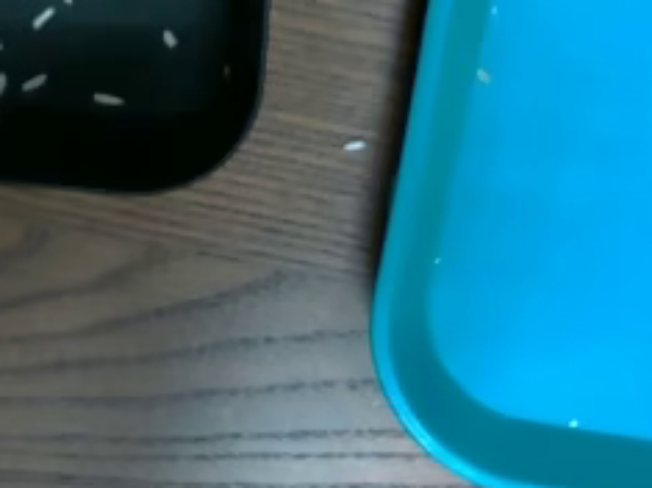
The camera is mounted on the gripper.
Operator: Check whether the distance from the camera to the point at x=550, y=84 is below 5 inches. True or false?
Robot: False
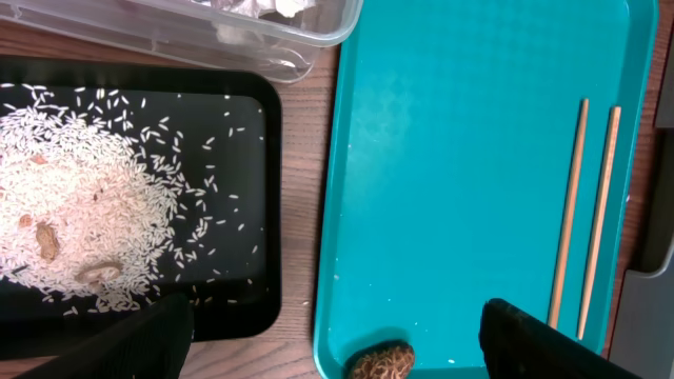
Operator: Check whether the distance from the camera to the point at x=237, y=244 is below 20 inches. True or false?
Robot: True
